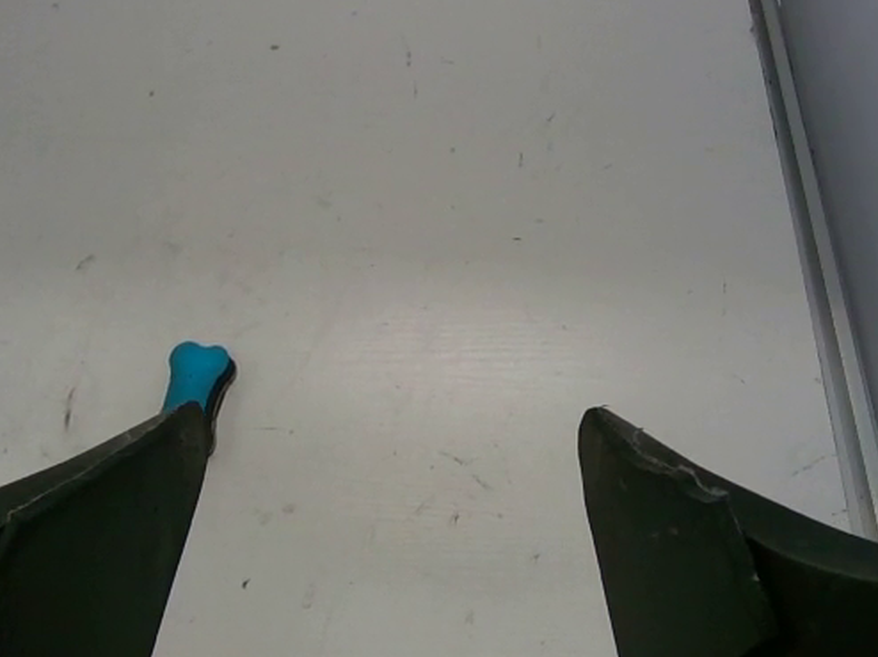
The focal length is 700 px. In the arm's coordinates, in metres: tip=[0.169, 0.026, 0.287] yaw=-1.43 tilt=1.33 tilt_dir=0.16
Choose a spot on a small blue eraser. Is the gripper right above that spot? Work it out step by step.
Small blue eraser: pixel (203, 370)
Going straight down, the gripper lands at: (440, 578)
Offset right in the picture ≈ -0.147 m
Offset up in the picture ≈ 0.121 m
Picture right, in the arm's axes = (cos(yaw), sin(yaw)) = (cos(-1.43), sin(-1.43)) = (0.140, -0.990)
Picture up, in the arm's axes = (-sin(yaw), cos(yaw)) = (0.990, 0.140)
Move = offset right × picture right + offset up × picture up = -0.147 × (0.140, -0.990) + 0.121 × (0.990, 0.140) = (0.099, 0.162) m
Goal = tip + move = (0.169, 0.026) + (0.099, 0.162) = (0.268, 0.188) m
Length of the move = √(0.099² + 0.162²) = 0.190 m
Lined up (within 0.02 m)? 0.190 ≥ 0.02, so no
